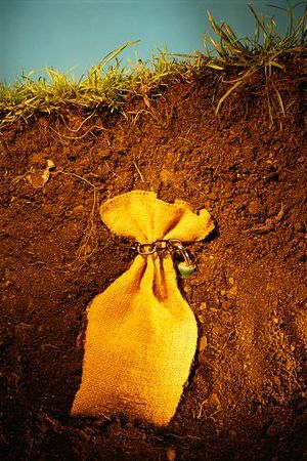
Question: Does the buried sack near (x=140, y=318) measure wider than 130 millimeters across?
Answer: Yep

Question: For this image, determine the depth of the buried sack near (x=140, y=318).
Answer: Approximately 765 millimeters

Question: how long the buried sack near (x=140, y=318) is?
Answer: Approximately 390 millimeters

